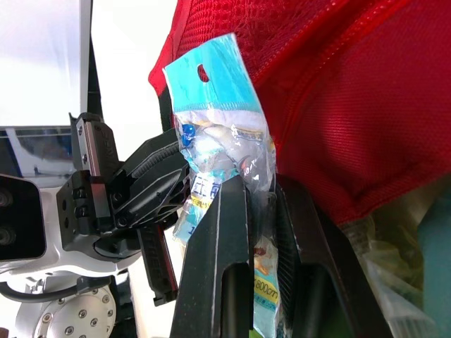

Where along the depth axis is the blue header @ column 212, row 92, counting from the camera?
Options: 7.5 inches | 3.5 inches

3.5 inches

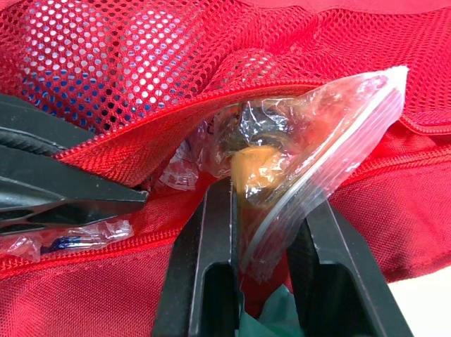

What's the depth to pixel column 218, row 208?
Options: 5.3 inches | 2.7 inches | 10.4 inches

2.7 inches

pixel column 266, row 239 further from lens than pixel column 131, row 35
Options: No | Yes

No

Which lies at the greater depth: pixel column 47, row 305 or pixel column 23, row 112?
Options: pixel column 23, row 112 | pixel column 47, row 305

pixel column 47, row 305

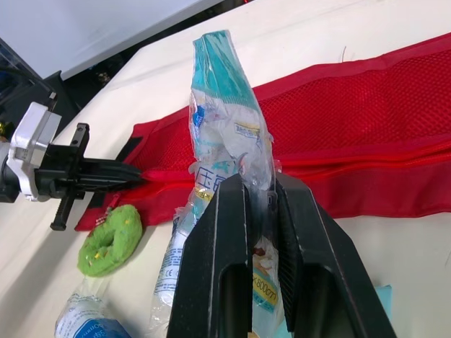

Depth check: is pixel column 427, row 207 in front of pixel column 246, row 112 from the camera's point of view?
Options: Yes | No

No

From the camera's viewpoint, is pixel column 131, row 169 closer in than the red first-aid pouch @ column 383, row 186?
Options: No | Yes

No

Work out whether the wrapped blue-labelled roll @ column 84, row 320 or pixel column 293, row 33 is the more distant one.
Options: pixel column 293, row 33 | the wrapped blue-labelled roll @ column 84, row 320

pixel column 293, row 33

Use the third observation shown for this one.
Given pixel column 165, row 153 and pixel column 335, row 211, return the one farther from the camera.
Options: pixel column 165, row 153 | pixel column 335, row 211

pixel column 165, row 153

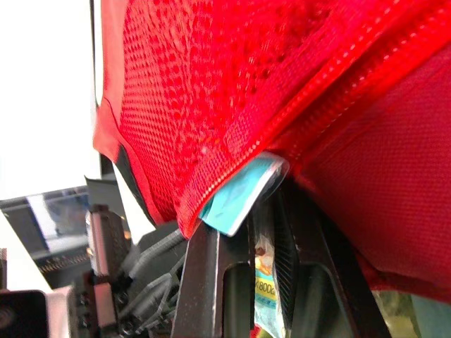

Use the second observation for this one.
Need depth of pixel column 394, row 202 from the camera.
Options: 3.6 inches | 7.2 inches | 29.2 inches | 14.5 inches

3.6 inches

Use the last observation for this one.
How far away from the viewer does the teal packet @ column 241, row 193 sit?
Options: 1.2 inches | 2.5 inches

2.5 inches

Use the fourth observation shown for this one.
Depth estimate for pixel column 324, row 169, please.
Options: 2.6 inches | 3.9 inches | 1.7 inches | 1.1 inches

2.6 inches

